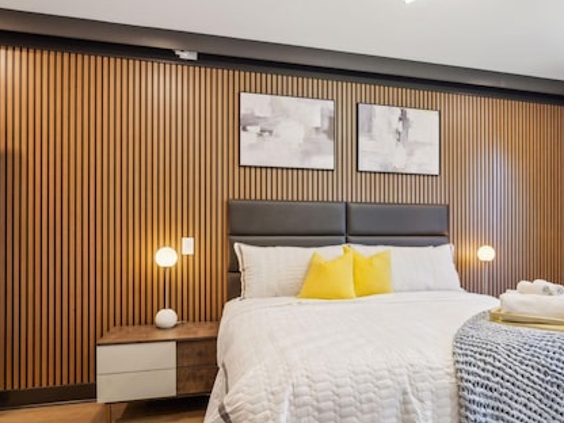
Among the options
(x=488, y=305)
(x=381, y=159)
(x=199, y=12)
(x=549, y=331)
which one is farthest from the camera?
(x=381, y=159)

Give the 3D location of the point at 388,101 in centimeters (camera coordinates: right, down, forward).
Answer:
(97, -99, 364)

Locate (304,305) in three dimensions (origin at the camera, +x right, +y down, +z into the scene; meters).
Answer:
(0.14, 0.57, 2.44)

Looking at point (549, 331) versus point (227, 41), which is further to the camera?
point (227, 41)

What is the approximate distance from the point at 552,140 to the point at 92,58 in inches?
165

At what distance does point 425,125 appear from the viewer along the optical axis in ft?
12.0

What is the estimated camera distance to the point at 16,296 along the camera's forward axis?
3101mm

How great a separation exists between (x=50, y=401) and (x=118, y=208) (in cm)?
146

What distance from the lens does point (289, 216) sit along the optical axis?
3.35 m

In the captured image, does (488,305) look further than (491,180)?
No

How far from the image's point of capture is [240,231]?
10.8 feet

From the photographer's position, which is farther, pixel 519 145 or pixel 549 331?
pixel 519 145

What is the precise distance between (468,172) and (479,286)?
1094 mm

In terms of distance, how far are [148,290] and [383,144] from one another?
2.30 metres

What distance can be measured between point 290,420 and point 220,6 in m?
2.63

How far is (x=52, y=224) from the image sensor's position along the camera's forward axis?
317 cm

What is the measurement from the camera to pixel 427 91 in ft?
12.2

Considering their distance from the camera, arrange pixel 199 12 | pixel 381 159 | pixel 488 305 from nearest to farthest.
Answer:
pixel 488 305 → pixel 199 12 → pixel 381 159

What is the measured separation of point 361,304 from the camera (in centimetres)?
244

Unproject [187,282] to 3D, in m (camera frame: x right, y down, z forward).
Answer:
(-0.72, 0.56, 3.27)

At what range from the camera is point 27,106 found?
3.19 meters

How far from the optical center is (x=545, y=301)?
172cm

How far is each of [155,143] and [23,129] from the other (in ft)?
2.84
